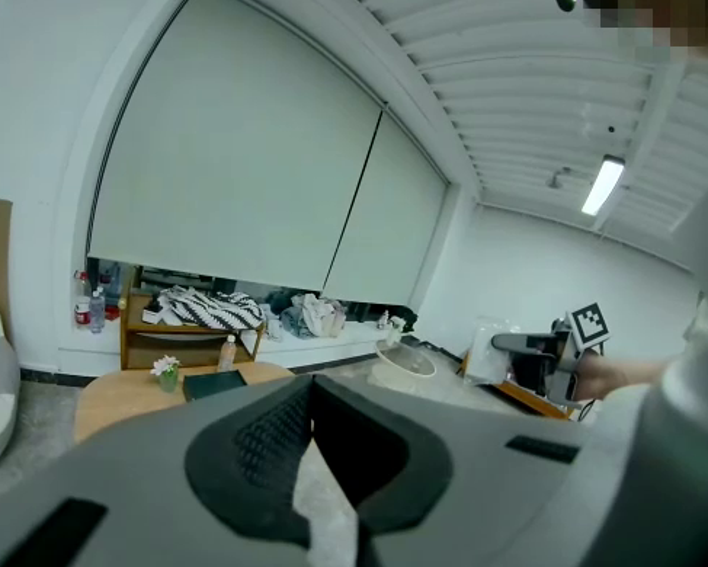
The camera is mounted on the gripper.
Guess how far the table at pixel 124,401 is from the lens. Give it in centimeters. The depth is 48 centimetres.
Estimate the camera's range to the green box at pixel 214,385. Give it in centimeters. 74 centimetres, roughly.
In the actual world, the green box at pixel 214,385 is how far from the table at pixel 124,401? Give it in centimeters. Roughly 36 centimetres.
Based on this photo, what's the distance between pixel 317,304 and pixel 458,381? Give it in centimeters. Estimated: 244 centimetres.
